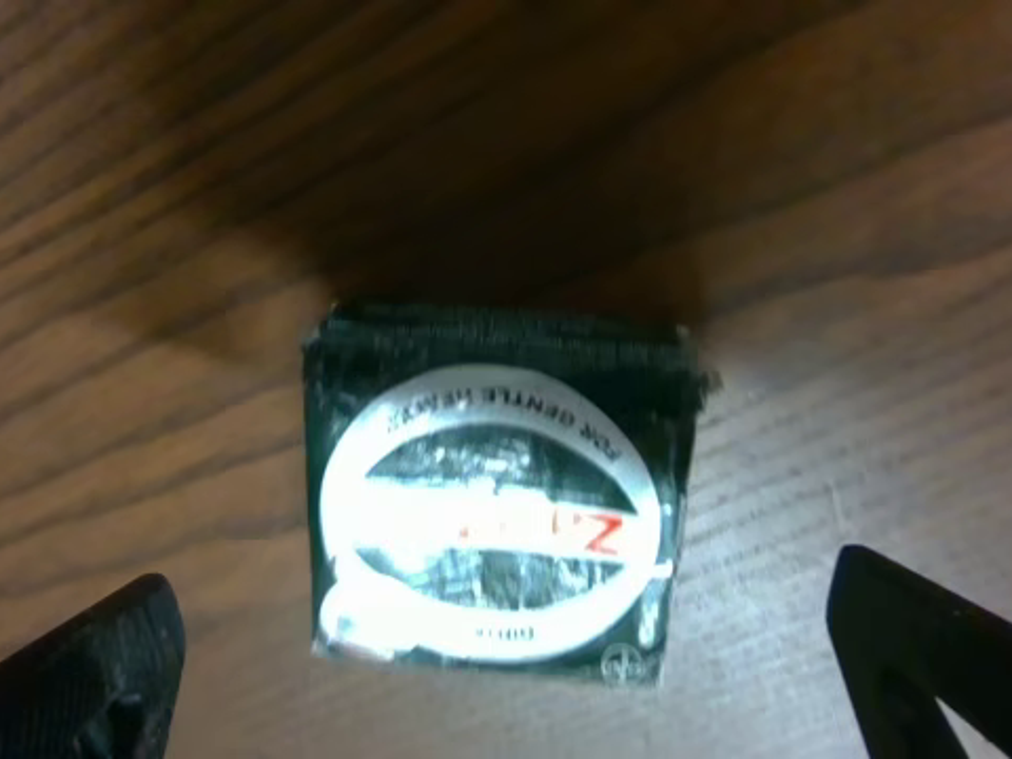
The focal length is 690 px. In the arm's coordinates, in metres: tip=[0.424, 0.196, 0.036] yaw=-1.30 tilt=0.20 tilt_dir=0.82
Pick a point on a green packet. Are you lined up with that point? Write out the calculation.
Green packet: pixel (502, 420)
Spot straight below the gripper: (501, 558)
Gap right in the image ≈ 0.000 m
Gap up in the image ≈ 0.024 m
Image right, in the arm's axes = (cos(yaw), sin(yaw)) = (cos(-1.30), sin(-1.30)) = (0.267, -0.964)
Image up, in the arm's axes = (-sin(yaw), cos(yaw)) = (0.964, 0.267)
Move = gap right × image right + gap up × image up = 0.000 × (0.267, -0.964) + 0.024 × (0.964, 0.267) = (0.023, 0.006) m
Goal = tip + move = (0.424, 0.196) + (0.023, 0.006) = (0.447, 0.202) m
Distance to move = √(0.023² + 0.006²) = 0.024 m
Lined up (within 0.02 m)? 0.024 ≥ 0.02, so no
